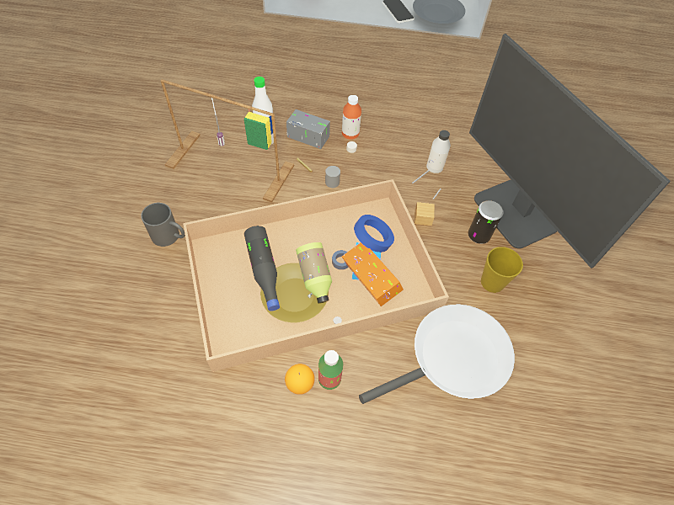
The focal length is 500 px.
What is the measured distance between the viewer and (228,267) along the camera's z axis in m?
1.358

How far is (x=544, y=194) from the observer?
135.0 cm

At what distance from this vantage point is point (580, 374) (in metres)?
1.232

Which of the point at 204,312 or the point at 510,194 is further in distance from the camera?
the point at 510,194

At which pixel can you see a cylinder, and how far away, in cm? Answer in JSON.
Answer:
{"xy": [332, 176], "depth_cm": 148.6}

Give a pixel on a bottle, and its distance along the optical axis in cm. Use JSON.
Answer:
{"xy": [439, 152], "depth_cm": 150.3}

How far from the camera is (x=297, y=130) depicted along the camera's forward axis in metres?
1.590

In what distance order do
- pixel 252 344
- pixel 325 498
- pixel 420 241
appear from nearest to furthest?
pixel 325 498 < pixel 252 344 < pixel 420 241

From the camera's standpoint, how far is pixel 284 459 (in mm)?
1099

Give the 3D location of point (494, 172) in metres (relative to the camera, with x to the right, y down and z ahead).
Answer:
(0.499, -0.254, 1.589)

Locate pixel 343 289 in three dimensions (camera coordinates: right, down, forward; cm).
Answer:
(1.7, 9.9, 133.3)

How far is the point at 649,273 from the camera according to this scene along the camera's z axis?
1402mm

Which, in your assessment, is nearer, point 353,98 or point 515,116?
point 515,116

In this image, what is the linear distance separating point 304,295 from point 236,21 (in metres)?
1.256

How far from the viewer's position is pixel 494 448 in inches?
44.47

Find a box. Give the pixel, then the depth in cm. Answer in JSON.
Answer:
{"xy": [307, 129], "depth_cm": 156.7}

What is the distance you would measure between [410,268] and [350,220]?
0.227 m

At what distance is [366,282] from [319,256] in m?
0.134

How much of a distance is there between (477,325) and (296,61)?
1170 mm

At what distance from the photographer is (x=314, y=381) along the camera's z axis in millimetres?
1197
